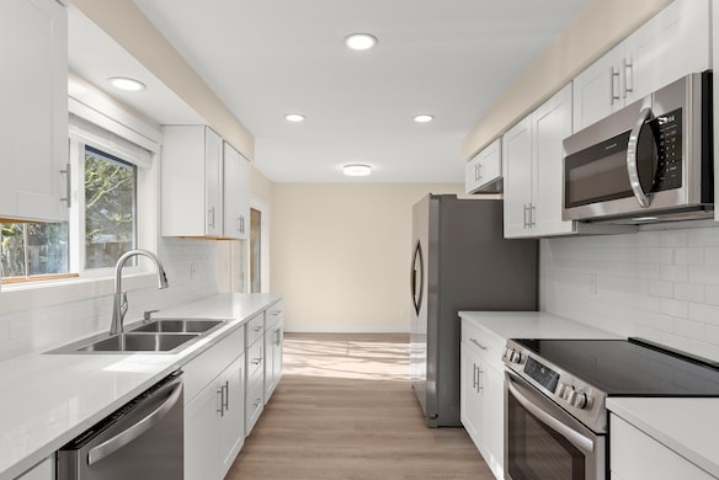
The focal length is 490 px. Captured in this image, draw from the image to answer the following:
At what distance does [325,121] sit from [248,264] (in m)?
2.99

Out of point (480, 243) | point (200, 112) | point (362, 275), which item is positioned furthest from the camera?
point (362, 275)

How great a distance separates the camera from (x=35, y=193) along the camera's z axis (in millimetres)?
1466

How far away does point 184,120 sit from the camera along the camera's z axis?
3136mm

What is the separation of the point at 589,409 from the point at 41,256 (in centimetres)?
230

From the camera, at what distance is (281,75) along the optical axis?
294 centimetres

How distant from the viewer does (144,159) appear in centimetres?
315

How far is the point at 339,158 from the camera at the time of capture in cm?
550

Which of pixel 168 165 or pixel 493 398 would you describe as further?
pixel 168 165

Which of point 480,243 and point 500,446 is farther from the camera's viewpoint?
point 480,243

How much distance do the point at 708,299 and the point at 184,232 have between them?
9.56 ft

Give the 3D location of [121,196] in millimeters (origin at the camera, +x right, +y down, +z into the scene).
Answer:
(-1475, -271, 3016)

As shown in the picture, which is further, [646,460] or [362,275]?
[362,275]

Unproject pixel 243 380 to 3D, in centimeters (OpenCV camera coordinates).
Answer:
(-70, 85, 295)

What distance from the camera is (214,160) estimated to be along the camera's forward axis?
3.48 meters

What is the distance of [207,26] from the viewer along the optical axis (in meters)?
2.30

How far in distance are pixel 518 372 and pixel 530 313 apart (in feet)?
4.51

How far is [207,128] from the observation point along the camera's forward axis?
3.31 m

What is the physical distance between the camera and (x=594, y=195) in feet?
6.43

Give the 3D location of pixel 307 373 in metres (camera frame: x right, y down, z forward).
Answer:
(-0.53, 1.35, 4.95)

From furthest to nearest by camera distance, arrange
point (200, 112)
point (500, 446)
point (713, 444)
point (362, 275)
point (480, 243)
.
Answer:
point (362, 275)
point (480, 243)
point (200, 112)
point (500, 446)
point (713, 444)

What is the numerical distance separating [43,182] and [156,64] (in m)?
1.07

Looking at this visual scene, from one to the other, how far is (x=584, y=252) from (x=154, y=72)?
2523 millimetres
